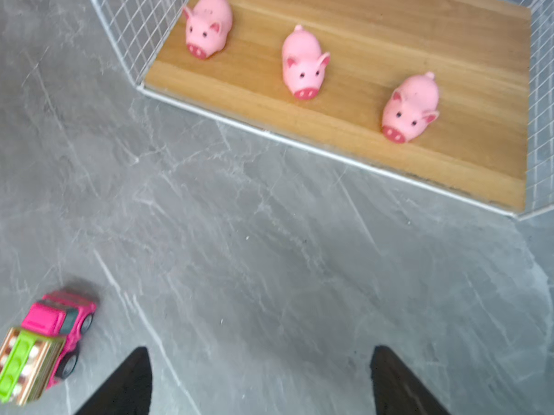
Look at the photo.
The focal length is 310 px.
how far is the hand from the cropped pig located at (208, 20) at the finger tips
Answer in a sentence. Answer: The distance from the fingertips to the cropped pig located at (208, 20) is 22 centimetres.
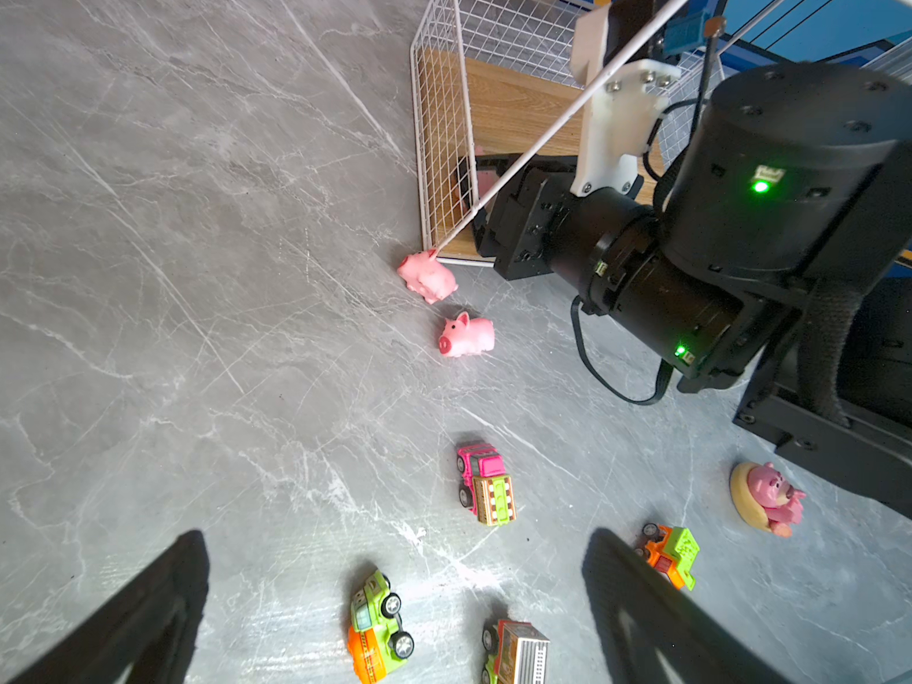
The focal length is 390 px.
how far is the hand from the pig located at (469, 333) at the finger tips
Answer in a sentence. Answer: The distance from the fingertips to the pig located at (469, 333) is 21 centimetres.
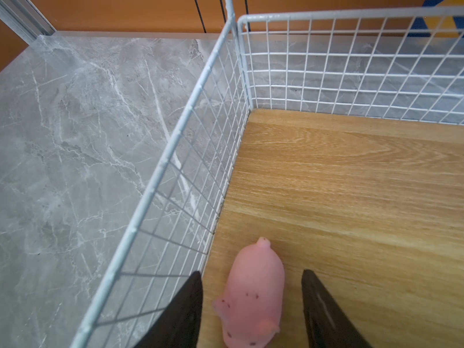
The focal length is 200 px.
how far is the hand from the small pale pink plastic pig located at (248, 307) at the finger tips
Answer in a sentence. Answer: The distance from the fingertips to the small pale pink plastic pig located at (248, 307) is 1 centimetre.
